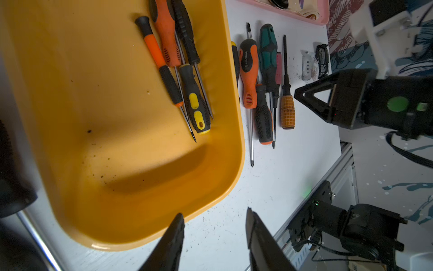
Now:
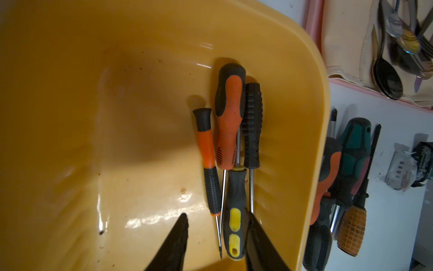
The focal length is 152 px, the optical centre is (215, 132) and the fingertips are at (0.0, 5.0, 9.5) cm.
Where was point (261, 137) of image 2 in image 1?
[194, 38]
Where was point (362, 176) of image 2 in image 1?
[282, 71]
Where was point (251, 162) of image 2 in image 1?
[192, 57]
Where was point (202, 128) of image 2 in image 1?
[145, 32]
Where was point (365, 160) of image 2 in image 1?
[276, 53]
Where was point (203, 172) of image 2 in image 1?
[159, 72]
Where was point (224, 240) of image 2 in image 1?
[191, 120]
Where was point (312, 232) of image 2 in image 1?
[257, 114]
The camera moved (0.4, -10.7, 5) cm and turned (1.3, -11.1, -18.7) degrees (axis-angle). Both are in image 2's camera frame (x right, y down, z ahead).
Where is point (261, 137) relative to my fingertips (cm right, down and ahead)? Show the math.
Same point in image 1: (194, 38)
Lens distortion: small, but non-square pixels can throw off triangulation
Depth ≈ 14.2 cm
Right of the camera = (x − centre x) × depth / focal length = (261 − 215) × 14.2 / 152 = 4.3 cm
Down from the camera = (y − centre y) × depth / focal length = (137 − 132) × 14.2 / 152 = 0.5 cm
Offset = (right, down, depth) − fingertips = (4.3, 0.5, 14.2) − (0.0, 5.0, 9.5) = (4.3, -4.5, 4.7) cm
Would the fingertips close on that exact spot? no
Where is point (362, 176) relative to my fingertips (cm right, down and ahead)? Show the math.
Same point in image 1: (282, 71)
Lens distortion: small, but non-square pixels can throw off triangulation
Depth ≈ 19.9 cm
Right of the camera ≈ 19.4 cm
Down from the camera ≈ 5.3 cm
Offset = (right, down, depth) − fingertips = (19.4, 5.3, 19.9) − (0.0, 5.0, 9.5) = (19.4, 0.3, 10.4) cm
Would the fingertips close on that exact spot? no
